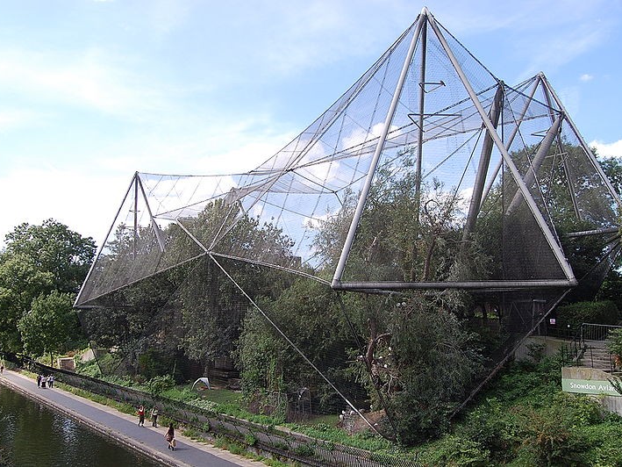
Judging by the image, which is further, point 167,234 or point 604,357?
point 167,234

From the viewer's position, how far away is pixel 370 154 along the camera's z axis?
14.5 m

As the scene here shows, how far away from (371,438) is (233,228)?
7535mm

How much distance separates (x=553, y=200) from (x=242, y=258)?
36.0ft

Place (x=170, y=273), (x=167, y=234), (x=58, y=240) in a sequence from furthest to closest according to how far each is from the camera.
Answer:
(x=58, y=240) → (x=170, y=273) → (x=167, y=234)

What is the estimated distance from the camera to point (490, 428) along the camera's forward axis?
12603mm

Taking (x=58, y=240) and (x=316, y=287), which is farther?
(x=58, y=240)

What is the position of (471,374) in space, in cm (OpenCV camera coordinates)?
(447, 392, 1583)

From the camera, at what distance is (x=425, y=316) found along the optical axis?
50.5 ft

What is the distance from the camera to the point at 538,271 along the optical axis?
12.0 metres

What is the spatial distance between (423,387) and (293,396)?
6130 mm

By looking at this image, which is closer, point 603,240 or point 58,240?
point 603,240

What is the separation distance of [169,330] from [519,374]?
15373 mm

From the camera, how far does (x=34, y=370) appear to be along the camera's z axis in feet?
126

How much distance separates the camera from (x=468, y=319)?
17.2m

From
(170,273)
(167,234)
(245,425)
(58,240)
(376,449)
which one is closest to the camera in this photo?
(376,449)

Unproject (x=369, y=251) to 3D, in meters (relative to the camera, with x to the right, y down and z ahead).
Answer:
(1.37, 0.42, 13.23)

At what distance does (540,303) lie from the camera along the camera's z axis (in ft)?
49.7

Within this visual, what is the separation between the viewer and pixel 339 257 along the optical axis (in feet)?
42.7

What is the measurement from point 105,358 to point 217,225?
13681 millimetres

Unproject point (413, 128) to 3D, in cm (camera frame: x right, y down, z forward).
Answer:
(272, -278, 1510)

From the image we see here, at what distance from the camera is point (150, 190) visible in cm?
2626

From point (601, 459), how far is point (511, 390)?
5443 mm
